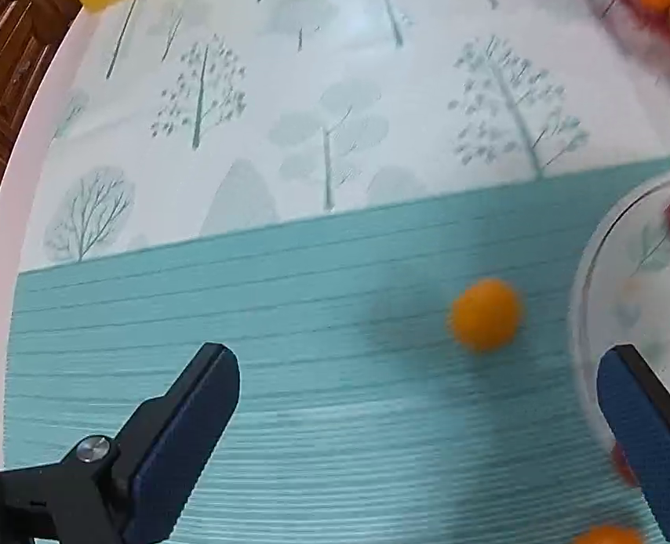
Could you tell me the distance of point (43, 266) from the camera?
34.3cm

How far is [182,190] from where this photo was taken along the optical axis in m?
0.328

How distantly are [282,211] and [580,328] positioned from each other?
0.618ft

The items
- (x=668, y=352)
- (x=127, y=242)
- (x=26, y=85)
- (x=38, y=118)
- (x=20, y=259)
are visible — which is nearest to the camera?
(x=668, y=352)

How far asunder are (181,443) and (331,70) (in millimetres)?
307

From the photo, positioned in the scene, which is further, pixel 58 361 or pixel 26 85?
pixel 26 85

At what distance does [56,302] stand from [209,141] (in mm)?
171

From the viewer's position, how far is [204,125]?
13.66 inches

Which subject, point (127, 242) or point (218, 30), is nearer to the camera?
point (127, 242)

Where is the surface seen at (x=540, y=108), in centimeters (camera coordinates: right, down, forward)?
(13.2, -10.5, 27.9)

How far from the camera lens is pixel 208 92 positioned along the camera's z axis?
1.183 feet

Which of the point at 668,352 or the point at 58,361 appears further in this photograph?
the point at 58,361

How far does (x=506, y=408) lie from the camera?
22.4 centimetres

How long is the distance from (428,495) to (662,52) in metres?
0.341

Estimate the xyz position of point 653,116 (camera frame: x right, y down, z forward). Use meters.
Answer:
(0.209, -0.100, 0.256)

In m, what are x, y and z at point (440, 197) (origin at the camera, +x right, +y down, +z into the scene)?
(0.061, -0.043, 0.275)

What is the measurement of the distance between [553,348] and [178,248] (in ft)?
0.778

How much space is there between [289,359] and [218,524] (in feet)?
0.347

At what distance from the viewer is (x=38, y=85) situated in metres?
1.240

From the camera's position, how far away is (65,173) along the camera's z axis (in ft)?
1.233

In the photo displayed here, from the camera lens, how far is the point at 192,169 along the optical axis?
0.333 metres

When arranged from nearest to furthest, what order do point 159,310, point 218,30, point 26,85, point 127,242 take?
point 159,310, point 127,242, point 218,30, point 26,85

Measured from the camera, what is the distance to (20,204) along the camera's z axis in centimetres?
38.3
